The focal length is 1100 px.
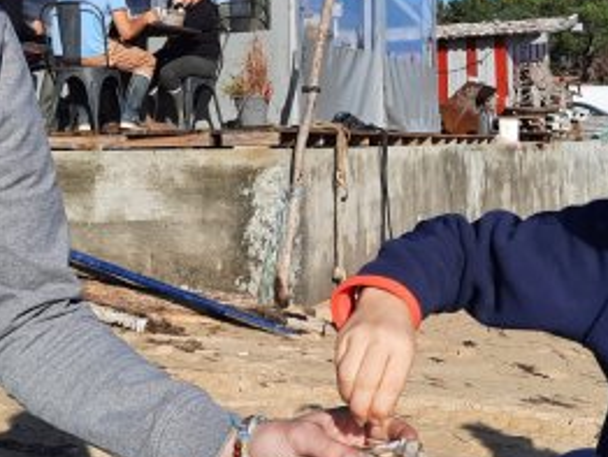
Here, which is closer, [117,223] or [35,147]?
[35,147]

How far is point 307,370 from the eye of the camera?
5.87 meters

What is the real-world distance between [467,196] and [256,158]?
5752 mm

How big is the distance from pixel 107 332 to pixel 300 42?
8.08m

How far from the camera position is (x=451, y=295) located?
1.99m

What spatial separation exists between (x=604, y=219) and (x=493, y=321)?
0.92ft

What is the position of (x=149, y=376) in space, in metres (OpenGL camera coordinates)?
(-0.26, -0.25, -1.89)

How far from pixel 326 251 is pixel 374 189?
130 centimetres

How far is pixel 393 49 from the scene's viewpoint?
13.1 m

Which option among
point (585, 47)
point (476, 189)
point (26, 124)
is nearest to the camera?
point (26, 124)

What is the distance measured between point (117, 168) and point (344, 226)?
6.14 feet

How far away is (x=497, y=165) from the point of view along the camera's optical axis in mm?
14416

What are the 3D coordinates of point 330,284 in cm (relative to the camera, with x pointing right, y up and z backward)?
(20, -42, -861)

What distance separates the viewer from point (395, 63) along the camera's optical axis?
12878mm

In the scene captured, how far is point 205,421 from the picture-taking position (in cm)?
180

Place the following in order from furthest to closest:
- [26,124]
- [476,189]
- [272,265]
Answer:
1. [476,189]
2. [272,265]
3. [26,124]

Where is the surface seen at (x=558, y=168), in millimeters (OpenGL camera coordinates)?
(4177, 1009, -18328)

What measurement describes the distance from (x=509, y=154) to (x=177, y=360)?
391 inches

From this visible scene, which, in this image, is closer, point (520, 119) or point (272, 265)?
point (272, 265)

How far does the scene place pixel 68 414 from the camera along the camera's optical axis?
1914 millimetres

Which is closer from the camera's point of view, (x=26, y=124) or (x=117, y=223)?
(x=26, y=124)

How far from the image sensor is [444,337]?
8.02 m

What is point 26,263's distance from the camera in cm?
197
